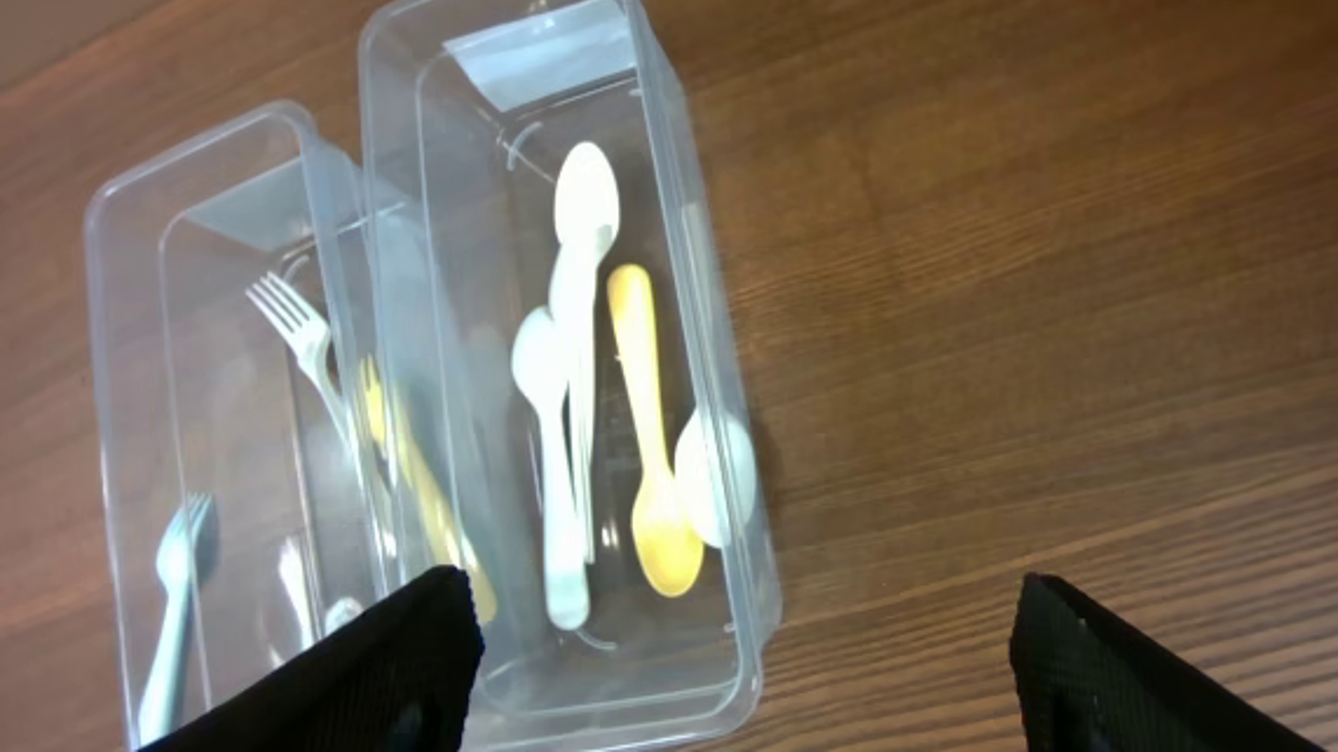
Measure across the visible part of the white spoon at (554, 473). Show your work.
Real span ≈ 15.6 cm
Opposite edges: (531, 316), (577, 626)
Span in the image = sqrt((577 - 531)^2 + (626 - 316)^2) = 313 px
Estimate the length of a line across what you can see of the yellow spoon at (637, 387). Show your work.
Real span ≈ 16.0 cm
Opposite edges: (614, 270), (679, 597)
Span in the image = sqrt((679 - 614)^2 + (597 - 270)^2) = 333 px
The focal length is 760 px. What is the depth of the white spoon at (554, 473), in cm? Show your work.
Distance = focal length * real span / span in the image = 760 * 15.6 / 313 = 37.9 cm
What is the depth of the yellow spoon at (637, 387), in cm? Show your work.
Distance = focal length * real span / span in the image = 760 * 16.0 / 333 = 36.5 cm
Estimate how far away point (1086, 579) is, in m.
0.317
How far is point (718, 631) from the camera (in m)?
0.351
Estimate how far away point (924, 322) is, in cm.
35.5
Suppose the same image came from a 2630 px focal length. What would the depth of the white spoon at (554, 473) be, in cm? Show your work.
Distance = focal length * real span / span in the image = 2630 * 15.6 / 313 = 131.1 cm
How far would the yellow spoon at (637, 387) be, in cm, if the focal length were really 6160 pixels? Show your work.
Distance = focal length * real span / span in the image = 6160 * 16.0 / 333 = 296.0 cm
